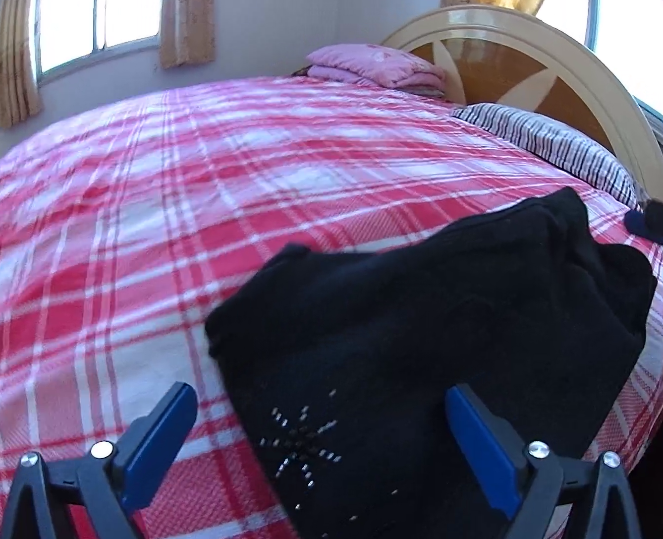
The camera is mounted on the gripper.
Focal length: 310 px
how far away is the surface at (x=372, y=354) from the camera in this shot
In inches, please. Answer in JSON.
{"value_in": 4.6}
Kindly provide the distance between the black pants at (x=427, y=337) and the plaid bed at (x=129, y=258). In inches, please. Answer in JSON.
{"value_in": 8.3}
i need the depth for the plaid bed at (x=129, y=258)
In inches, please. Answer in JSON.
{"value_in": 7.6}
